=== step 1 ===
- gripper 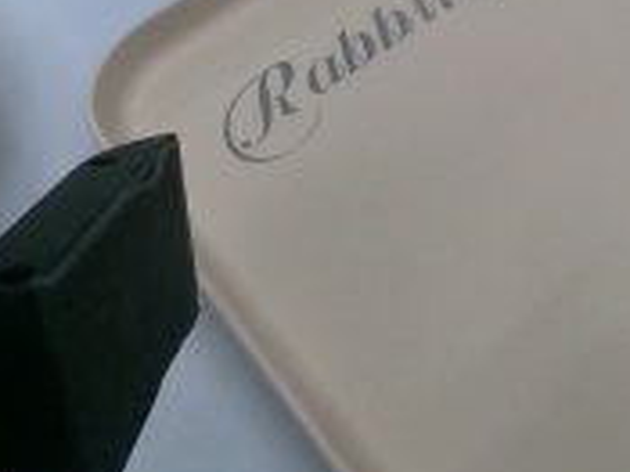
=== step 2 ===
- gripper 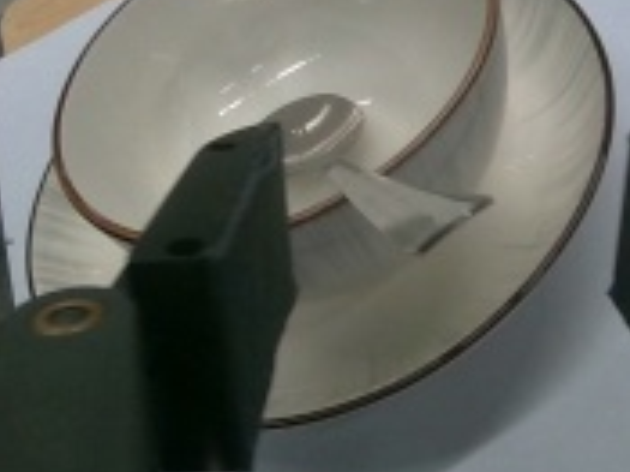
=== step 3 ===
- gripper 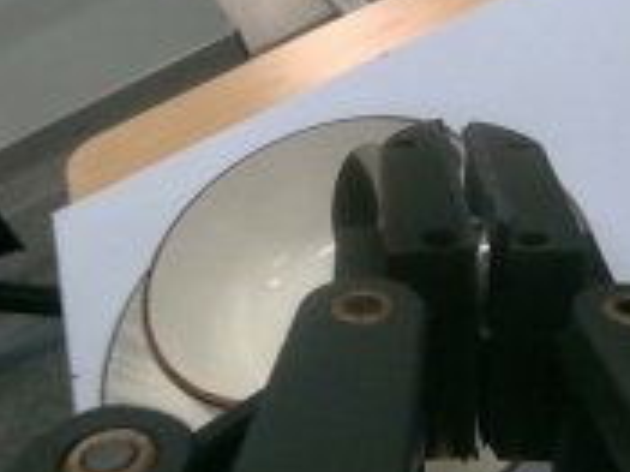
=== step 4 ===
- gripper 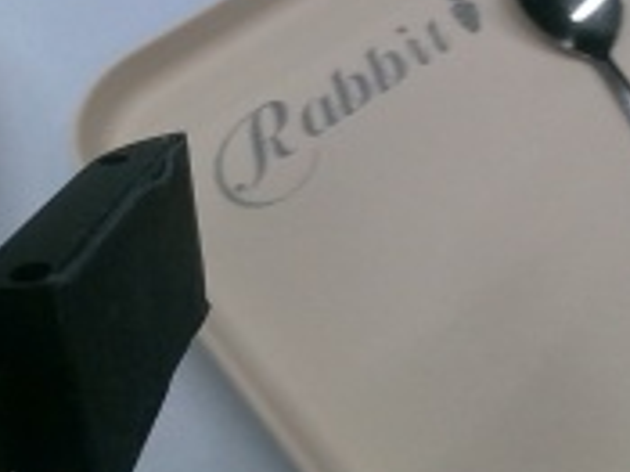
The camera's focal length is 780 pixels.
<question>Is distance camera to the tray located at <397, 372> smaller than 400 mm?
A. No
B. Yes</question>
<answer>B</answer>
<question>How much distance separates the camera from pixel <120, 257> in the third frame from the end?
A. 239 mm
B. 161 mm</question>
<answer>A</answer>
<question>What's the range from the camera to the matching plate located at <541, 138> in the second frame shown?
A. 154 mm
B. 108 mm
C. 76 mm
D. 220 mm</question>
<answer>D</answer>
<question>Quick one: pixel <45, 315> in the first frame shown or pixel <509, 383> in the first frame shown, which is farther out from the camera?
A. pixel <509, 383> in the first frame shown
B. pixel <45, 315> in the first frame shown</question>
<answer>A</answer>
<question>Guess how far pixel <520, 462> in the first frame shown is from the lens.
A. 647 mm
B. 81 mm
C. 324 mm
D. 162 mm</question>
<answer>D</answer>
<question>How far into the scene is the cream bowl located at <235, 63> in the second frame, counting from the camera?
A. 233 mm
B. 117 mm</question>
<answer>A</answer>
